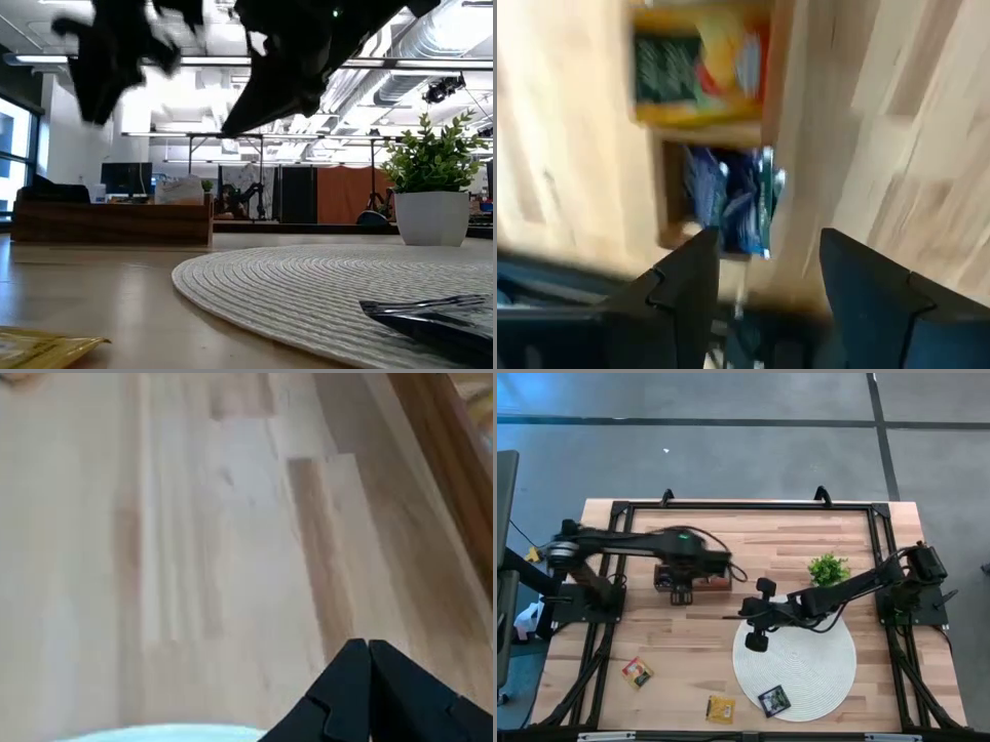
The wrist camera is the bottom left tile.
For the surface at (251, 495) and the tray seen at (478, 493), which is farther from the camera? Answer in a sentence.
Comparing the tray seen at (478, 493) and the surface at (251, 495), the more distant object is the surface at (251, 495).

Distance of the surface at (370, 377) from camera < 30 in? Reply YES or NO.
YES.

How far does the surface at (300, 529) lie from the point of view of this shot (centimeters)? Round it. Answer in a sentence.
From where the picture was taken, the surface at (300, 529) is about 26 cm away.

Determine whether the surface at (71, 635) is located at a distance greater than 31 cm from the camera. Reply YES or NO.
NO.

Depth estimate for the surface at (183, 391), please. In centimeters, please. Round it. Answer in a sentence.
From the lens, the surface at (183, 391) is about 33 cm away.

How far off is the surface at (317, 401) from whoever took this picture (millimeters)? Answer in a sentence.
The camera is separated from the surface at (317, 401) by 316 mm.

